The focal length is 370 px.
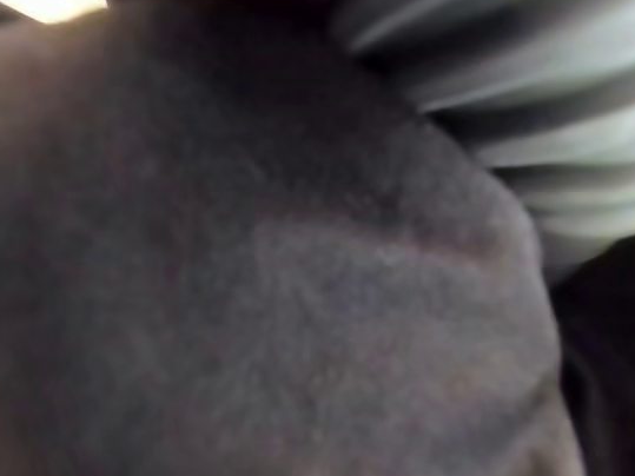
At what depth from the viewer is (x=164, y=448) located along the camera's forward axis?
0.071 meters

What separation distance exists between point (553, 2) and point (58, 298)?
0.088 metres

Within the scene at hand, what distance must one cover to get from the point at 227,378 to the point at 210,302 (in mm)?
17

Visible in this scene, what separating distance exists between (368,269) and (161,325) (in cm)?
4.5

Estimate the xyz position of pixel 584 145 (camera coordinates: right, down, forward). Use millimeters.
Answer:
(51, -18, 70)

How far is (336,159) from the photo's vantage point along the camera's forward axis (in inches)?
2.99

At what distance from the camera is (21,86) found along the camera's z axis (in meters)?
0.083

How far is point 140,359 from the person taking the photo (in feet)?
0.240

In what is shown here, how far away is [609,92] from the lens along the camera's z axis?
2.47 inches

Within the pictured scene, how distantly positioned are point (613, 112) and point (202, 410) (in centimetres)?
9.6

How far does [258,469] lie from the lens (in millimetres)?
73

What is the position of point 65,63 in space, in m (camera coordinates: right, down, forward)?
(-0.054, -0.038, 0.087)

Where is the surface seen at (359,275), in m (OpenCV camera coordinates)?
(0.008, 0.007, 0.072)

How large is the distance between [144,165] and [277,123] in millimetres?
33

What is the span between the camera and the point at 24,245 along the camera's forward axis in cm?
6.4

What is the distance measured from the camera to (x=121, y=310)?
0.074 meters

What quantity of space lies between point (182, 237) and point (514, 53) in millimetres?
73

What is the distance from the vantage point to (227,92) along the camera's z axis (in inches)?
3.17
